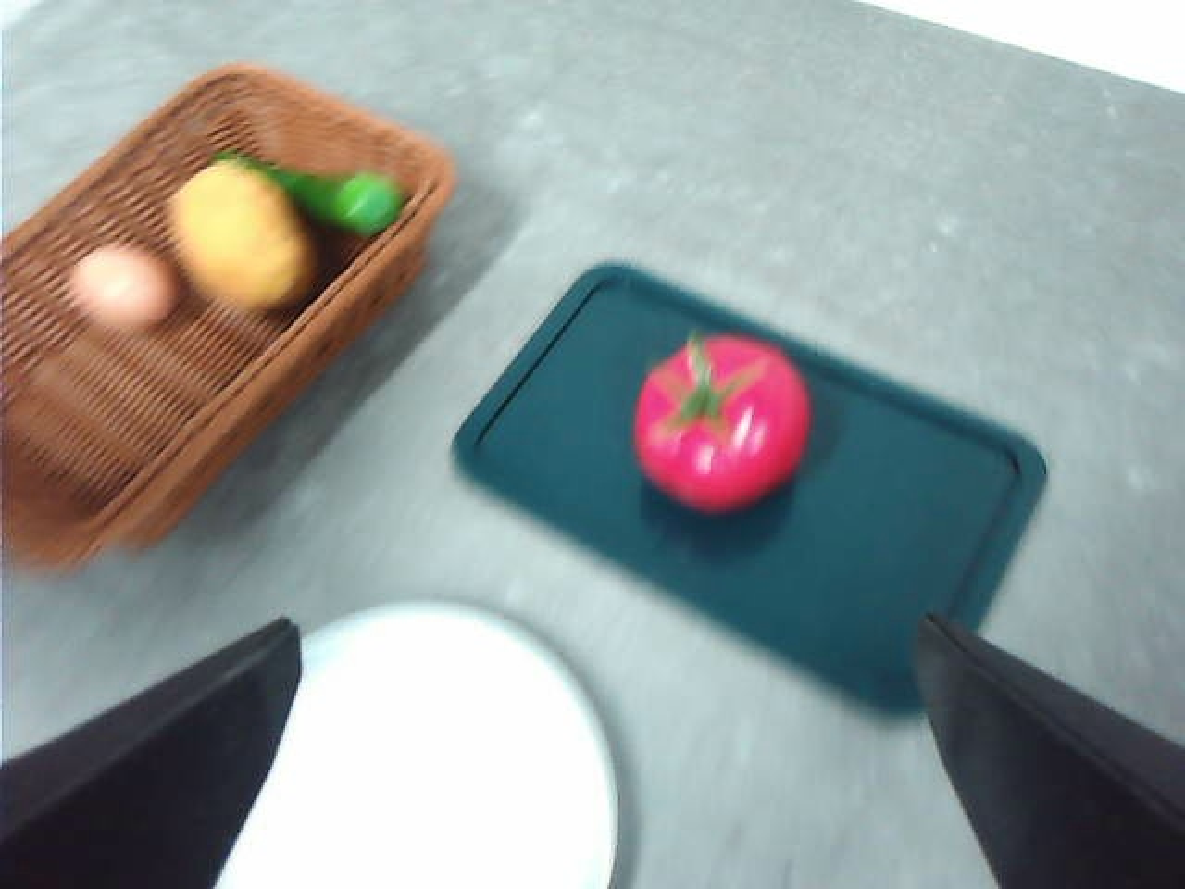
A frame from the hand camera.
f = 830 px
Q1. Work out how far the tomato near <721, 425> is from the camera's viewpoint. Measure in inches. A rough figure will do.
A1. 14

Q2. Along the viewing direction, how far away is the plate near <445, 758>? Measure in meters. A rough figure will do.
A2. 0.37

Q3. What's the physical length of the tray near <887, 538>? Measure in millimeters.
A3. 263

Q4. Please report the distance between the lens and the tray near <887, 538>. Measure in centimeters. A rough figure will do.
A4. 40

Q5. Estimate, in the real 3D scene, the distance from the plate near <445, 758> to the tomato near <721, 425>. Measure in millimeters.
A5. 189

